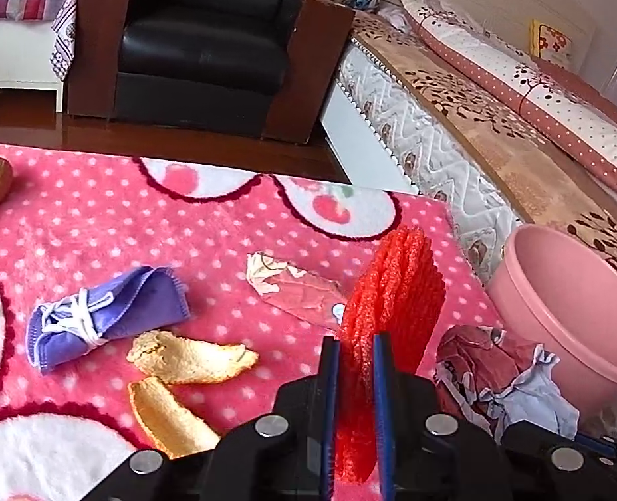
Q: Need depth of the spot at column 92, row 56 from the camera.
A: 107.3cm.
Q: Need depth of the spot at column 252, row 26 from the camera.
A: 131.7cm.
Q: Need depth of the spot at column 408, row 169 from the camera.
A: 91.8cm.
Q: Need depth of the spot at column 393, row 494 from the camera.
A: 6.6cm.
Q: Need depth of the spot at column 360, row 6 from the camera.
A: 152.2cm.
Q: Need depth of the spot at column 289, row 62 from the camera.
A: 124.7cm.
